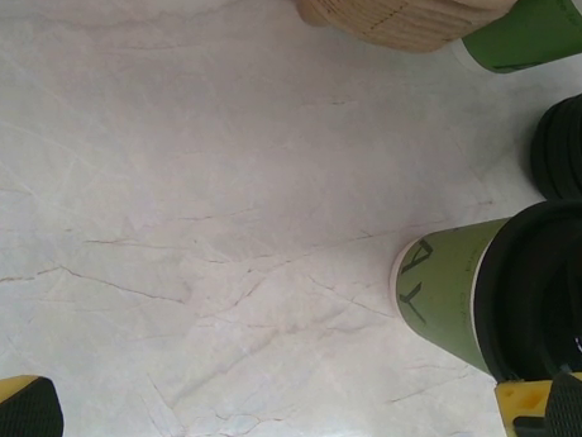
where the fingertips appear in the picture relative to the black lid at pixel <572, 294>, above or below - Below.
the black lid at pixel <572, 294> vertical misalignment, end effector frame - Down: 1.4 inches.
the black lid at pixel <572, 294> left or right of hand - Right.
